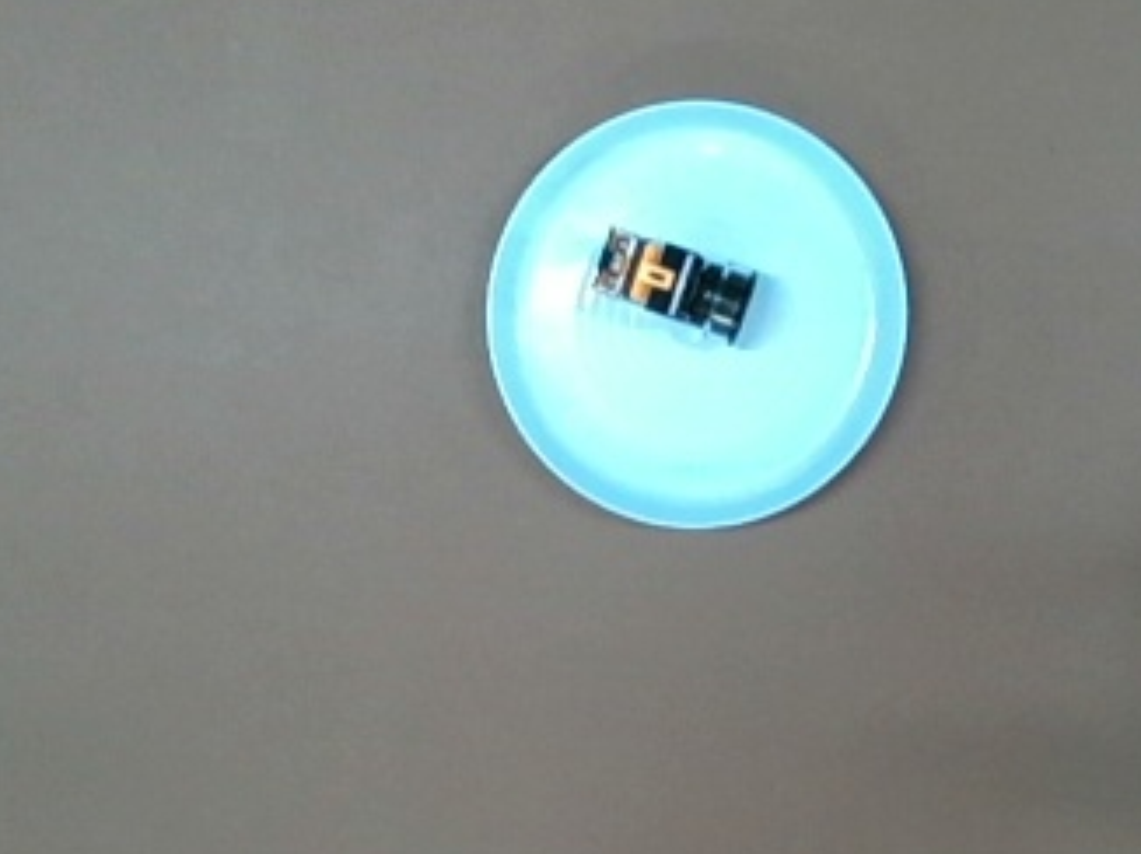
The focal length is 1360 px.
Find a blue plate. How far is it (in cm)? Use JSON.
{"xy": [666, 425], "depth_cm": 61.3}
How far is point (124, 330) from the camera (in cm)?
62.8
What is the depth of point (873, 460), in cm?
61.6
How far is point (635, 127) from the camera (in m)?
0.587
